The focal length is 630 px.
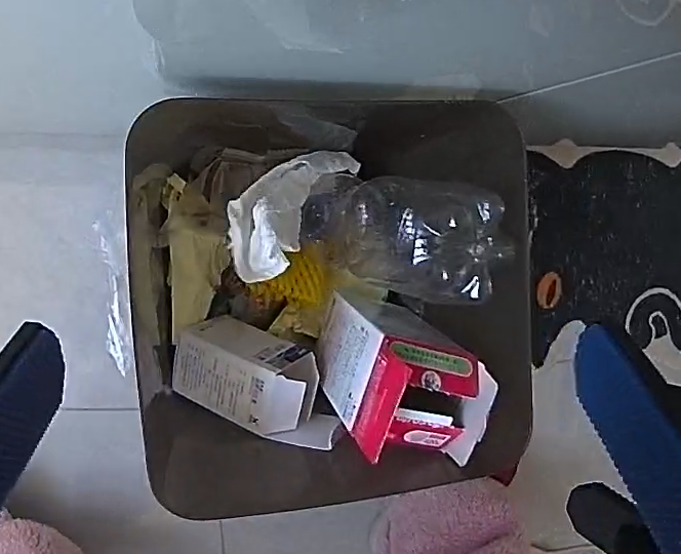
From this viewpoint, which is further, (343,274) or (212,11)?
(343,274)

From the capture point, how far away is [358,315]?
1.214ft

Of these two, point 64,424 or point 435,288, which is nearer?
point 435,288

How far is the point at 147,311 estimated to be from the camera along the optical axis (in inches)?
10.53

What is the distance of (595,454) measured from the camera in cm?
83.8

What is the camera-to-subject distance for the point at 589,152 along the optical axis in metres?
0.772

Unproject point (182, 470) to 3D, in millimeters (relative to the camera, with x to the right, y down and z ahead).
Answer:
(-72, 93, 281)

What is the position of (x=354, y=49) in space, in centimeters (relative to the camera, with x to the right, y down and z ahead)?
(0.6, -8.6, 22.9)

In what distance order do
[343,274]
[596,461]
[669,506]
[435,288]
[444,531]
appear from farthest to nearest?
[596,461] → [444,531] → [343,274] → [435,288] → [669,506]

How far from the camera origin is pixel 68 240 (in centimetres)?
58.0

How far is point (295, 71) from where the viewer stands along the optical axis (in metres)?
0.267

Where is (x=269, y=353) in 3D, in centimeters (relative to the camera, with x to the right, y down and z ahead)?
(-4.2, 4.6, 37.2)

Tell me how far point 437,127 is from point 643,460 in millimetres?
285

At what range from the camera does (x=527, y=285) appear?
31.2cm

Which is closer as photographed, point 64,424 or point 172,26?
point 172,26

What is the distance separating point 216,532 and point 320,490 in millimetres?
434

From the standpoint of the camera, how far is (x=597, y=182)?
30.71 inches

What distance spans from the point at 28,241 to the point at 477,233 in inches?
18.01

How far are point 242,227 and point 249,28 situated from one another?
137 millimetres

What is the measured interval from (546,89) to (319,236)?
0.151m

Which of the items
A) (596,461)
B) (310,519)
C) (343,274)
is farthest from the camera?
(596,461)

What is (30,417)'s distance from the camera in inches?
3.87

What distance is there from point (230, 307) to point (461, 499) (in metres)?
0.316
